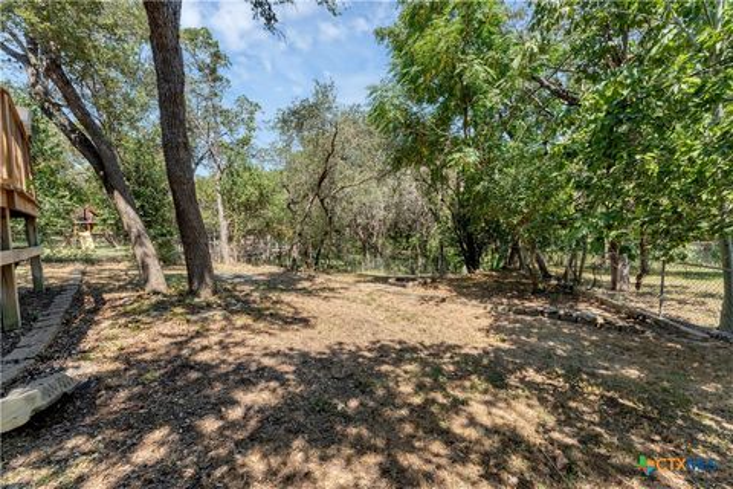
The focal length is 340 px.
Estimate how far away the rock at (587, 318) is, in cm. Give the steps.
Opposite edges: (573, 316), (597, 319)
Actual size ~ 37.6 cm
Size in pixels = sqrt((597 - 573)**2 + (319 - 316)**2) = 24 px
Distance = focal length * actual size / size in pixels = 340 * 37.6 / 24 = 532.7 cm
